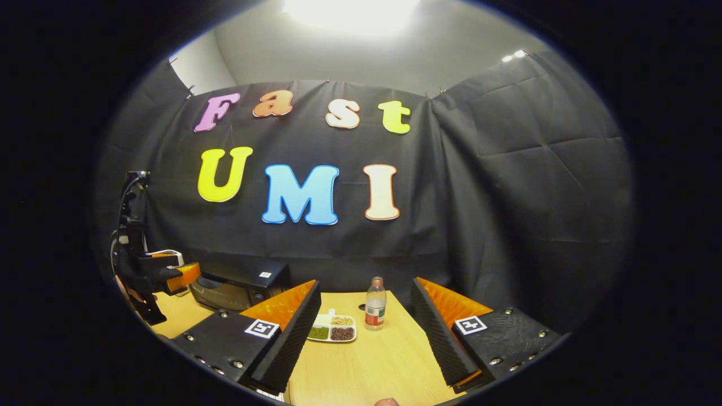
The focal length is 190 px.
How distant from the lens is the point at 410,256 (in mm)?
822

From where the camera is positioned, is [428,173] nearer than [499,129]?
No

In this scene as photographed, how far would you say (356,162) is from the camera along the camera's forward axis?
827 mm

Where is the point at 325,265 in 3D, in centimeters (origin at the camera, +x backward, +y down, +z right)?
(-74.5, 29.6, -16.2)

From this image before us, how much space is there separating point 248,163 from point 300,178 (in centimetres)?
28.7

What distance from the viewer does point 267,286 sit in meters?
0.382

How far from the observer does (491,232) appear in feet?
2.061

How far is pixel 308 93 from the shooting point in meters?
0.819

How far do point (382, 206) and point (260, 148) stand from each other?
67.0 centimetres

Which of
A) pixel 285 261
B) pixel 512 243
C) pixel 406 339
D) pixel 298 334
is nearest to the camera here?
pixel 298 334

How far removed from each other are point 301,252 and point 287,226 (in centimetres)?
14.1

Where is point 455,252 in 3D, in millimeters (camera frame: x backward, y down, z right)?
(-768, 251, 450)

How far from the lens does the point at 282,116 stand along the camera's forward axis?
776mm

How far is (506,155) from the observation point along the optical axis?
1.760ft

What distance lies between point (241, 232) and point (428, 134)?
3.717ft

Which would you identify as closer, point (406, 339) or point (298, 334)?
point (298, 334)

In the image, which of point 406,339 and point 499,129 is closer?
point 406,339

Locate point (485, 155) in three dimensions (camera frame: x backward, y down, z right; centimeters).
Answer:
(-64.3, -25.8, 54.8)

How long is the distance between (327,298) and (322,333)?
0.260 metres

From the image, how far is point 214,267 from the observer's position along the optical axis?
1.328 ft

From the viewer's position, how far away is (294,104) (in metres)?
0.795

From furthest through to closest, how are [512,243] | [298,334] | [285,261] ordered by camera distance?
[285,261], [512,243], [298,334]

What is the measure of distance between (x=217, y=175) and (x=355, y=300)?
2.989ft
